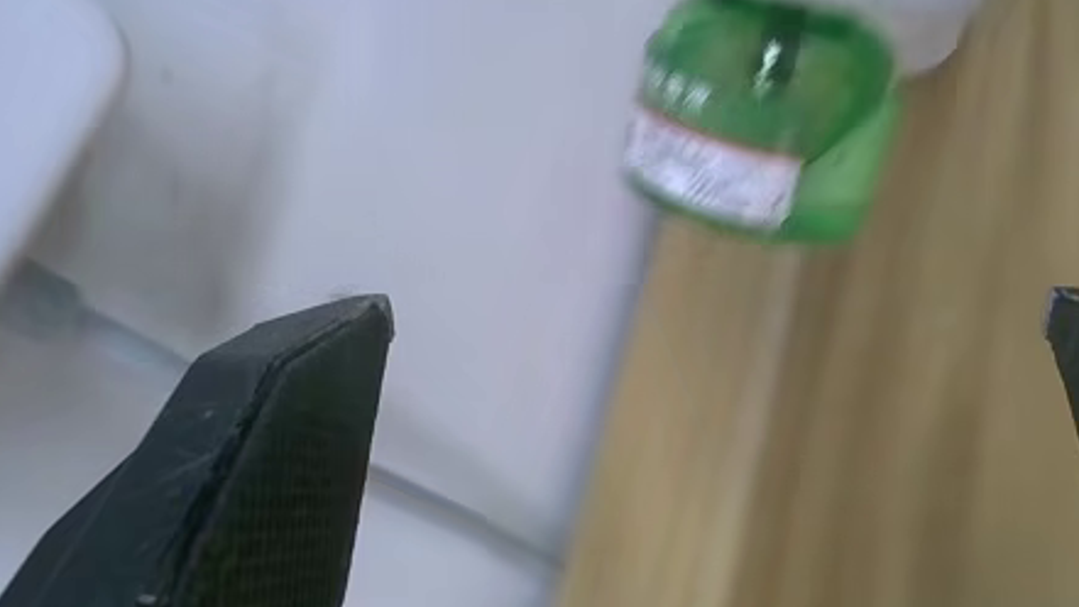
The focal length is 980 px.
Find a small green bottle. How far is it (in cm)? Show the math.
Position in the image: (767, 116)
Opposite edges: (738, 231), (791, 5)
Size in the image = √((791 − 738)² + (231 − 5)²) = 232 px
Physical size ≈ 3.1 cm
Distance from the camera = focal length × physical size / size in the image = 980 × 3.1 / 232 = 13.1 cm
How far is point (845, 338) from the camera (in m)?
0.263
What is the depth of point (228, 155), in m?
0.202
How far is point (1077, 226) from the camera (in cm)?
24.1
